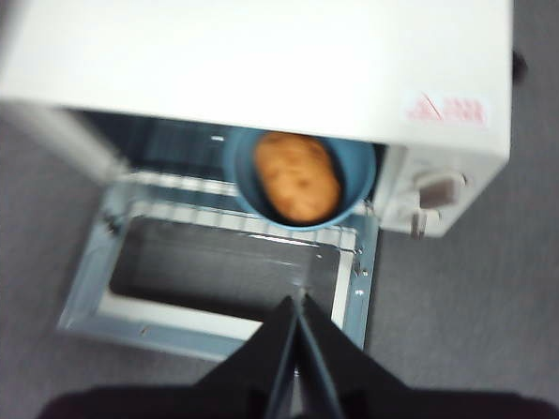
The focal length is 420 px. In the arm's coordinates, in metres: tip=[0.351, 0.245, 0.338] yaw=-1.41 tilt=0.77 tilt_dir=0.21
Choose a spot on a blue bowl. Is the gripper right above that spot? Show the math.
Blue bowl: at (353, 158)
Going straight down, the gripper lands at: (311, 372)
Error right in the image ≈ 0.036 m
Error up in the image ≈ 0.161 m
Image right, in the arm's axes = (cos(yaw), sin(yaw)) = (cos(-1.41), sin(-1.41)) = (0.160, -0.987)
Image up, in the arm's axes = (-sin(yaw), cos(yaw)) = (0.987, 0.160)
Move = error right * image right + error up * image up = 0.036 * (0.160, -0.987) + 0.161 * (0.987, 0.160) = (0.165, -0.010) m
Goal = tip + move = (0.351, 0.245) + (0.165, -0.010) = (0.516, 0.235) m
Distance to move = sqrt(0.165^2 + (-0.010)^2) = 0.165 m
Lined up (within 0.02 m)? 0.165 >= 0.02, so no
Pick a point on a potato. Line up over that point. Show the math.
Potato: at (294, 166)
Going straight down, the gripper lands at: (311, 372)
Error right in the image ≈ -0.012 m
Error up in the image ≈ 0.147 m
Image right, in the arm's axes = (cos(yaw), sin(yaw)) = (cos(-1.41), sin(-1.41)) = (0.160, -0.987)
Image up, in the arm's axes = (-sin(yaw), cos(yaw)) = (0.987, 0.160)
Move = error right * image right + error up * image up = -0.012 * (0.160, -0.987) + 0.147 * (0.987, 0.160) = (0.143, 0.035) m
Goal = tip + move = (0.351, 0.245) + (0.143, 0.035) = (0.494, 0.280) m
Distance to move = sqrt(0.143^2 + 0.035^2) = 0.147 m
Lined up already (within 0.02 m)? 0.147 >= 0.02, so no
